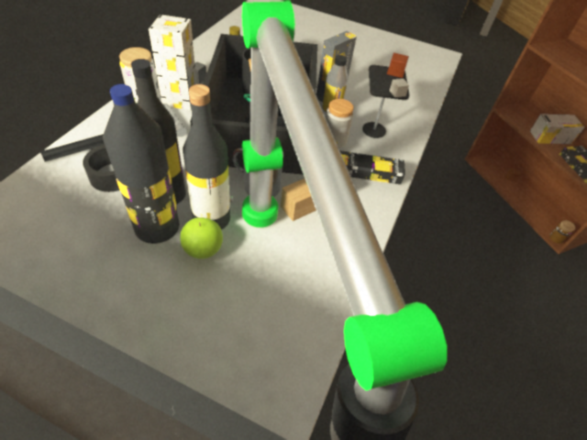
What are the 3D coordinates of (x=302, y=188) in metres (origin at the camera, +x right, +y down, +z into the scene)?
(0.018, -0.065, 0.855)

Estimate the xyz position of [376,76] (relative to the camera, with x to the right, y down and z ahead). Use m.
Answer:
(0.196, -0.338, 0.983)

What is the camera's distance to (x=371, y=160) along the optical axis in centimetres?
96.0

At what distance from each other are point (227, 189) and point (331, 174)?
1.363 feet

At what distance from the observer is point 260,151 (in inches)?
28.04

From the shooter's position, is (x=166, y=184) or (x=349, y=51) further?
(x=349, y=51)

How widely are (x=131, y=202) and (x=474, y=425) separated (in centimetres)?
127.2

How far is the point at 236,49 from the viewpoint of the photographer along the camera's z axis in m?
1.125

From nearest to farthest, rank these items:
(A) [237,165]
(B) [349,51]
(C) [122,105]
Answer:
(C) [122,105], (A) [237,165], (B) [349,51]

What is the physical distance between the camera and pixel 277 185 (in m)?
0.892

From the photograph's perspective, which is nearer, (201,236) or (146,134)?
(146,134)

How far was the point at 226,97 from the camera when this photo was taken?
44.25 inches

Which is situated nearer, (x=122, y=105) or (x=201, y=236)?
(x=122, y=105)

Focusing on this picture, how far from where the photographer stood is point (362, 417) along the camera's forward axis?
35.7 cm

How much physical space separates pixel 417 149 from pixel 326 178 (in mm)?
732

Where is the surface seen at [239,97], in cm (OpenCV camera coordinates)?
(-14.5, -33.2, 112.9)

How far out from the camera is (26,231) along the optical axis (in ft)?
2.621

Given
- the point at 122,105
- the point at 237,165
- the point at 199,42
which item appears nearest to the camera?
the point at 122,105

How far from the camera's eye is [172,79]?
101.6cm

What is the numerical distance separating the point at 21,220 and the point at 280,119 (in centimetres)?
56.2

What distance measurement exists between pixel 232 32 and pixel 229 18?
352mm

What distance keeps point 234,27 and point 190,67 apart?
0.201 m

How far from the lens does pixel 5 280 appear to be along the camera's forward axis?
28.78 inches
